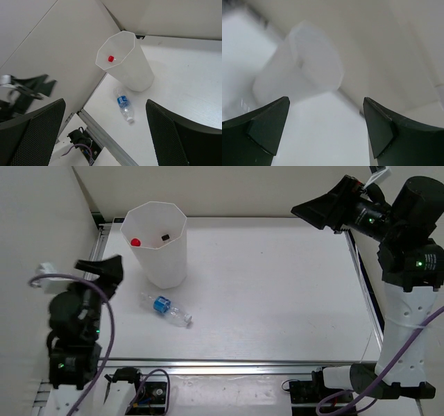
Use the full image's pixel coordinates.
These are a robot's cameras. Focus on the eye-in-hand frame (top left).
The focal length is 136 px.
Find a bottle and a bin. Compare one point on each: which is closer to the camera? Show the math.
Bottle: pixel (123, 103), depth ≈ 75.4 cm
Bin: pixel (135, 72), depth ≈ 62.5 cm
Compare the depths: 62.5 < 75.4
Closer: bin
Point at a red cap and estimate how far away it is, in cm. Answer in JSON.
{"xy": [110, 58], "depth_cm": 72.6}
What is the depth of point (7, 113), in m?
0.474
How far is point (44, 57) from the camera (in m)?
0.790
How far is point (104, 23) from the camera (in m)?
0.959
